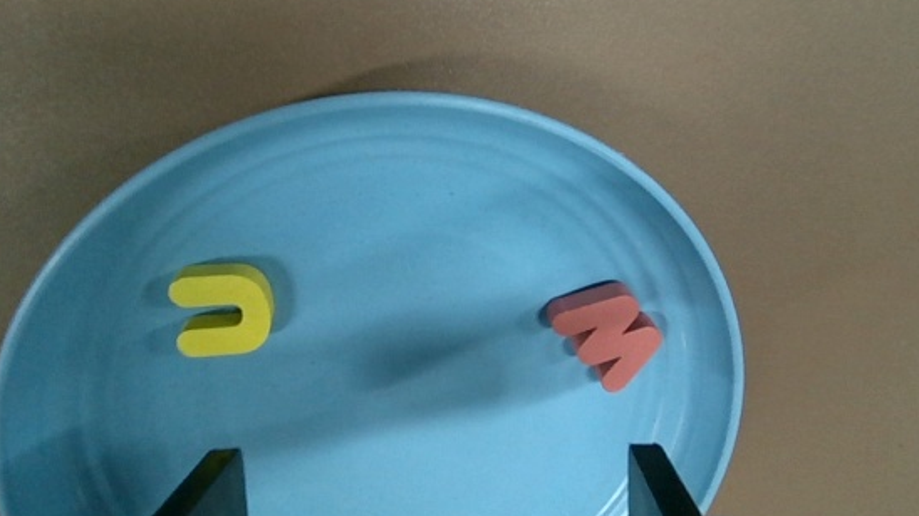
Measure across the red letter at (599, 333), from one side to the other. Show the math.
Actual size ~ 2.4 cm
Edge pixels: (577, 354), (638, 300)
Size in pixels = sqrt((638 - 577)**2 + (354 - 300)**2) = 81 px
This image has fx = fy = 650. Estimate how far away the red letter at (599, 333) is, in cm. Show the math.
Distance = focal length * actual size / size in pixels = 650 * 2.4 / 81 = 19.3 cm
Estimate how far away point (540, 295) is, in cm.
18.9
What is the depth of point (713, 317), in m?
0.182
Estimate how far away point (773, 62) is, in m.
0.184
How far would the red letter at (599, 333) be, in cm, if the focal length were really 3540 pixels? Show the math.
Distance = focal length * actual size / size in pixels = 3540 * 2.4 / 81 = 104.9 cm
